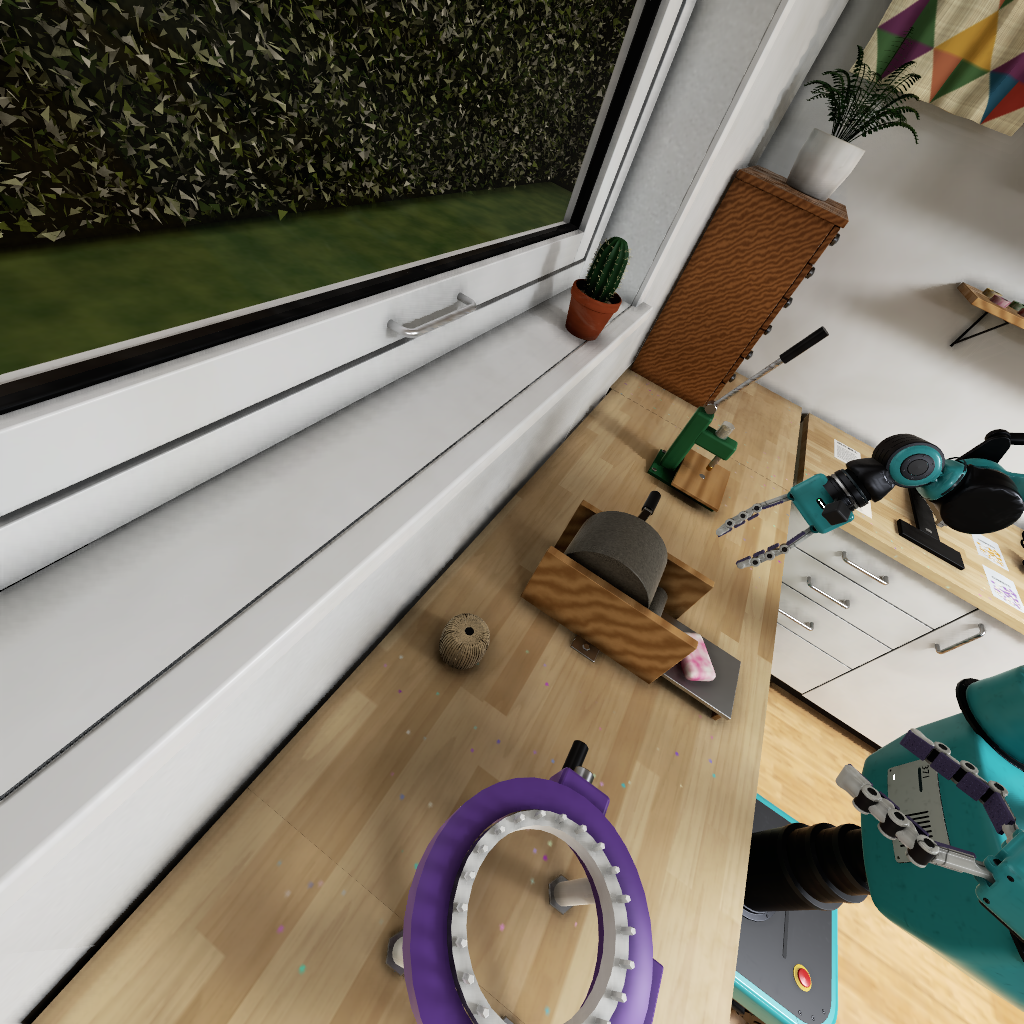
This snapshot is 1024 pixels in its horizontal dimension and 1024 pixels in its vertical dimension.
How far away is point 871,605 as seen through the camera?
1519 mm

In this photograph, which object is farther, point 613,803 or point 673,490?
point 673,490

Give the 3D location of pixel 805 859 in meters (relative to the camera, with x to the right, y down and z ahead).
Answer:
(0.654, 0.774, 1.022)

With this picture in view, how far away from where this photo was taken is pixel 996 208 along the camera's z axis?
133.4cm

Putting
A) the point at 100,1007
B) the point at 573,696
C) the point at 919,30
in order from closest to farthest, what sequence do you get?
the point at 100,1007
the point at 573,696
the point at 919,30

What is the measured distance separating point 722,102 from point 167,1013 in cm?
139.5

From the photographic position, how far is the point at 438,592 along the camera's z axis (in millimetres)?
822

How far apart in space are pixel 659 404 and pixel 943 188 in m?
1.008

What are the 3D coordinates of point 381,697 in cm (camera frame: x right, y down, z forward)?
(-19.3, 27.5, 67.9)

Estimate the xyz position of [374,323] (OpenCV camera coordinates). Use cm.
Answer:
(-14.9, -20.4, 49.5)

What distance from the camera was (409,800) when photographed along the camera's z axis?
60.6cm

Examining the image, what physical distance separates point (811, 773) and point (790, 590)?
761mm

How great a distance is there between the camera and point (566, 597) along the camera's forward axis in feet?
2.632

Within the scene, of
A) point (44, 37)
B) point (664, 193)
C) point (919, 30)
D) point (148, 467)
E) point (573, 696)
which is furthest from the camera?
point (44, 37)

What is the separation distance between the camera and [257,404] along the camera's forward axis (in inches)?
16.56

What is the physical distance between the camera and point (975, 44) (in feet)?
3.783

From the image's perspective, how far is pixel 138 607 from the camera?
32.7 cm

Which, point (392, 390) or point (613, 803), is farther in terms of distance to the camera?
point (613, 803)

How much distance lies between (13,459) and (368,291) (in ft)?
1.064

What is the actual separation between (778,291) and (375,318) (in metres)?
1.280

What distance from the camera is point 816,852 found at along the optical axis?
1013 mm

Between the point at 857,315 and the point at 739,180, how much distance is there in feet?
2.507

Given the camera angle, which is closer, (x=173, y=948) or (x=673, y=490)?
(x=173, y=948)
